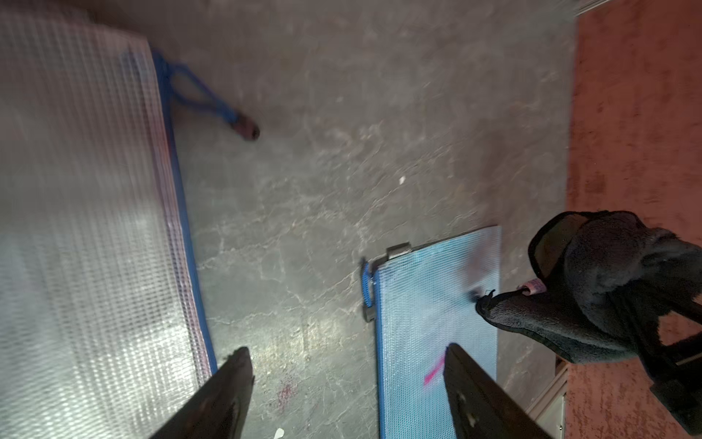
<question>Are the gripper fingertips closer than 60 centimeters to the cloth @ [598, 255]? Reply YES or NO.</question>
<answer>YES</answer>
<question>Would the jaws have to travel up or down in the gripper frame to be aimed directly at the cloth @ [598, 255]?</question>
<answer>down</answer>
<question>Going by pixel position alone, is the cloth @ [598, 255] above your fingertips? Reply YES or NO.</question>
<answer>YES</answer>
